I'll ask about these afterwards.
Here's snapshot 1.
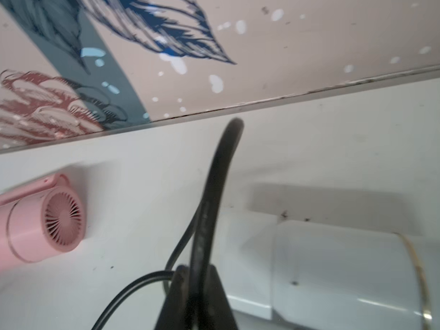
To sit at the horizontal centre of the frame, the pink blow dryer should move right.
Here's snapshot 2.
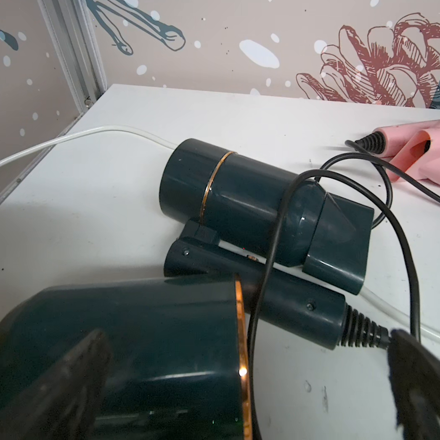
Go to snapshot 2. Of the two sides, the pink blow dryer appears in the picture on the right.
